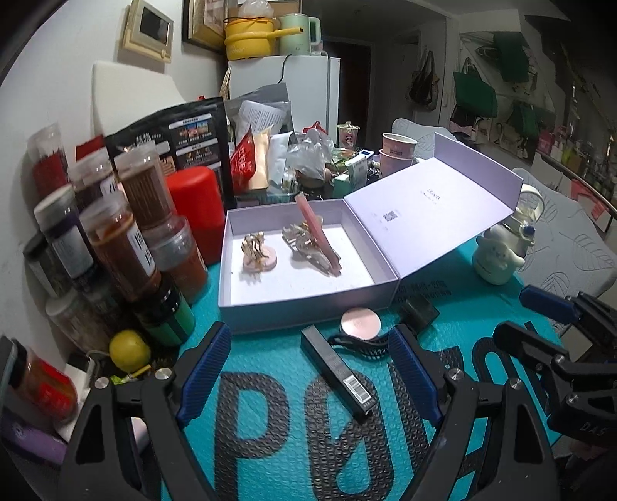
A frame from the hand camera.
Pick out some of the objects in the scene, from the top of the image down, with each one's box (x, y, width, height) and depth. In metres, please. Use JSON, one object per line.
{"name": "pink paper cup", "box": [382, 133, 35, 27], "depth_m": 0.468}
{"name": "lavender gift box", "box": [218, 134, 304, 199], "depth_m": 0.341}
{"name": "spice jar", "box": [114, 141, 61, 89], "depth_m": 0.214}
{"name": "pink paper cup", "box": [380, 149, 33, 28], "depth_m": 0.502}
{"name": "spice jar", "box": [167, 167, 58, 98], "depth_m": 0.308}
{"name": "spice jar", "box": [80, 191, 81, 111], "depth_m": 0.168}
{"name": "spice jar", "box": [144, 215, 64, 89], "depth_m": 0.265}
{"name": "pink round disc", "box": [243, 246, 34, 26], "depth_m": 0.366}
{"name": "spice jar", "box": [133, 276, 63, 70], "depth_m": 0.235}
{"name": "pink round disc", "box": [340, 308, 41, 32], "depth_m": 0.275}
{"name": "small black box", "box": [301, 325, 76, 92], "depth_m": 0.220}
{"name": "yellow lemon", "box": [109, 330, 42, 43], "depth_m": 0.208}

